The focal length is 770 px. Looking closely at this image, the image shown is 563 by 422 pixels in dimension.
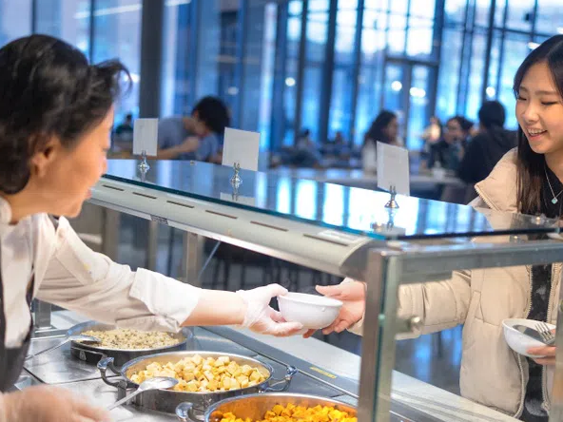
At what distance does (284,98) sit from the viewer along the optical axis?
13268 mm

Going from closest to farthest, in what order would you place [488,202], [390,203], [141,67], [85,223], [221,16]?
[390,203], [488,202], [85,223], [141,67], [221,16]

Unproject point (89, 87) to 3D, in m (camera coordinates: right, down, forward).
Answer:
(-0.26, -0.17, 1.04)

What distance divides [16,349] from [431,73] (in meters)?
12.2

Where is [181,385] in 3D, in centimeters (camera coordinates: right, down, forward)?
(-21, 37, 162)

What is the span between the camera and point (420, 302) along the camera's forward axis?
1302mm

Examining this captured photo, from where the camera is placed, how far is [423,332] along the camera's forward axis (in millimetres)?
1346

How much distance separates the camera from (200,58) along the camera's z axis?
1190cm

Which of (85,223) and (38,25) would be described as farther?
(38,25)

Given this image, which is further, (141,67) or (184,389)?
(141,67)

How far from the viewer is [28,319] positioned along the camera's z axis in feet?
3.80

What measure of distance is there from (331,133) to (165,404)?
12165mm

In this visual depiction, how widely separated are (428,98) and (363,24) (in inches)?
65.2

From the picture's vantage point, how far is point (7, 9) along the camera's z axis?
975 centimetres

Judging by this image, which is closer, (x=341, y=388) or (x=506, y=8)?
(x=341, y=388)

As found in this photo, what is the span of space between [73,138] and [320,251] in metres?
0.37

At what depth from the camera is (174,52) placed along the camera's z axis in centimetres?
1166

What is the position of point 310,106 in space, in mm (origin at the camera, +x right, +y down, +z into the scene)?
(501, -1800, 13420)

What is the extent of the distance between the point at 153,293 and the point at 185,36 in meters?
10.8

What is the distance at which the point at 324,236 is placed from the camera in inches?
43.8

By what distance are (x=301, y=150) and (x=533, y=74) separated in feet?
25.7

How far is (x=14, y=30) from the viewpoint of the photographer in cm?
985

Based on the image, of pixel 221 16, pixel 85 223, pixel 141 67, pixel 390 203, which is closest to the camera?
pixel 390 203
